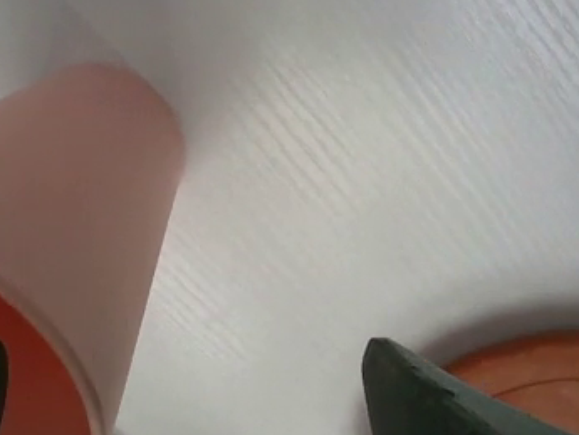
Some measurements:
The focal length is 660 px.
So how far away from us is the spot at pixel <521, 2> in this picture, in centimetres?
20.0
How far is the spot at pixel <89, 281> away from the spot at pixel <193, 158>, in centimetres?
11.3
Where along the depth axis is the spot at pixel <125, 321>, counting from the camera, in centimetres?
13.6
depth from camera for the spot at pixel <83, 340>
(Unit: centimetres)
11.4
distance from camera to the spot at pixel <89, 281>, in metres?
0.125
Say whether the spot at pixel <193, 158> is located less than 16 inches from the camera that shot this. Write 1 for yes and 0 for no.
1
